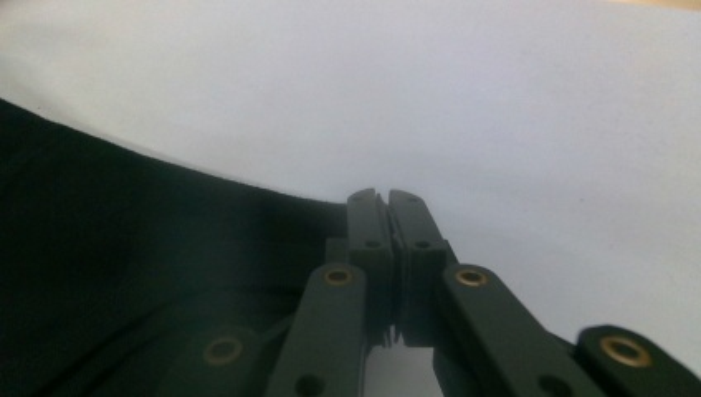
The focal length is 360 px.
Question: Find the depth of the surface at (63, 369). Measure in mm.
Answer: 119 millimetres.

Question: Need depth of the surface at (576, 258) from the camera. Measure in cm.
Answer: 15.3 centimetres from the camera.

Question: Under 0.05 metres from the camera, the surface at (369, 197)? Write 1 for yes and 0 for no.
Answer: 0

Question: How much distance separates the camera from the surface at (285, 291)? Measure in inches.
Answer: Somewhere near 5.5 inches.

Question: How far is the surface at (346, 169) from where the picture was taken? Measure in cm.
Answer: About 19.5 centimetres.

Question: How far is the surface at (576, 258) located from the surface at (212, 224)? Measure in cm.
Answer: About 16.4 centimetres apart.

